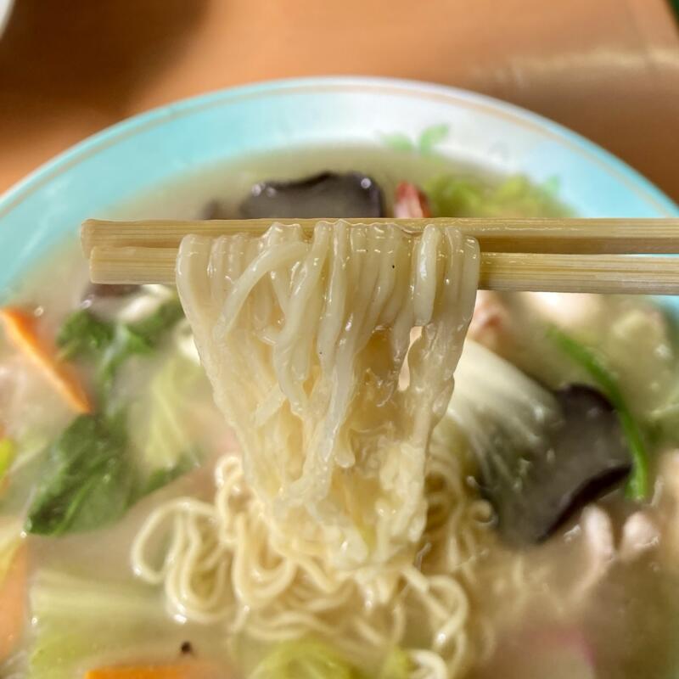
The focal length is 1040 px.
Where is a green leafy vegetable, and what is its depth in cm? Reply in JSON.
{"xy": [616, 401], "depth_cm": 28.8}
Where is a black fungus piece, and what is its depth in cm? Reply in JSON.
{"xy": [558, 469], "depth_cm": 27.7}
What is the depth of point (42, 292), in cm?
30.9
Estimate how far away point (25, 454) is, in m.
0.28
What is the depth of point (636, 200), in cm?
29.6
